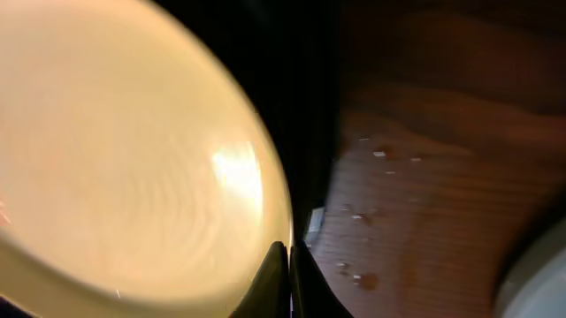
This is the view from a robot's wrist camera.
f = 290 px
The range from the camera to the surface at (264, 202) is 12 centimeters.
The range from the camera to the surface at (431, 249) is 14 centimeters.
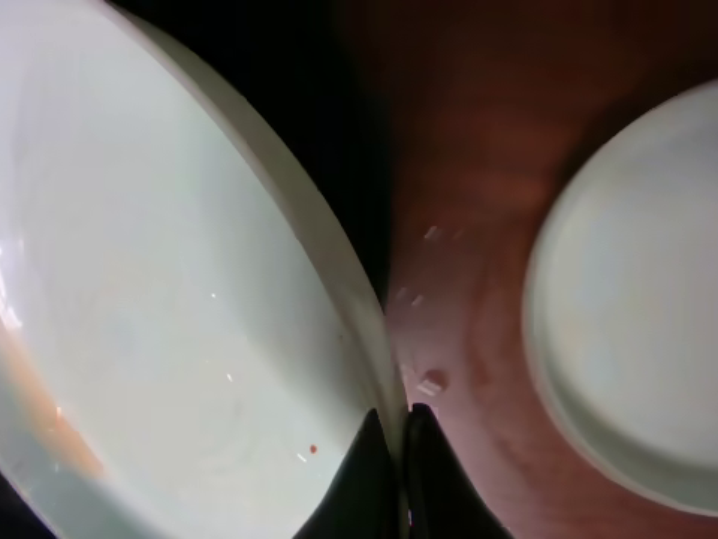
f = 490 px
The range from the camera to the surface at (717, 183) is 20 centimeters.
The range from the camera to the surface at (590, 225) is 21 centimeters.
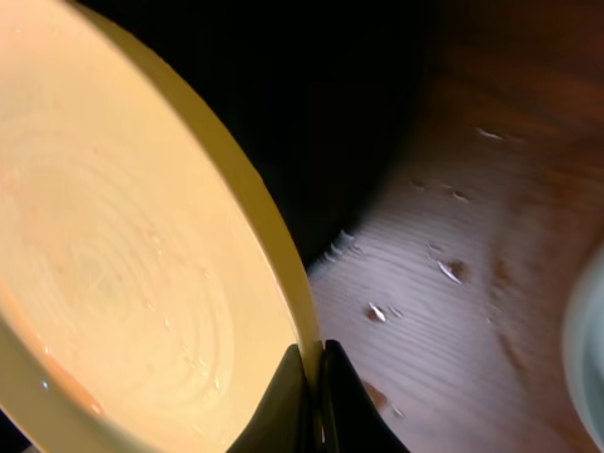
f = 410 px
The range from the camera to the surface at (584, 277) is 19 centimeters.
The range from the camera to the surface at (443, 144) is 20 centimeters.
